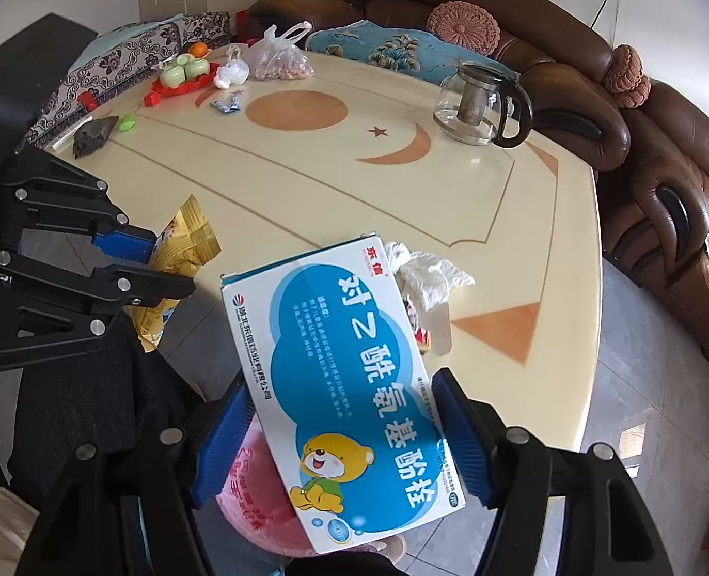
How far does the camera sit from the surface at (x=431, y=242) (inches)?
15.4 inches.
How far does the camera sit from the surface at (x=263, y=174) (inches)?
17.0 inches.
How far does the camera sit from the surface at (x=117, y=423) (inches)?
10.6 inches.
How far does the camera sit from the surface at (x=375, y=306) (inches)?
4.2 inches.
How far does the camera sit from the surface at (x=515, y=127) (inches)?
25.3 inches.
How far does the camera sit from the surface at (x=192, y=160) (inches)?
17.5 inches.
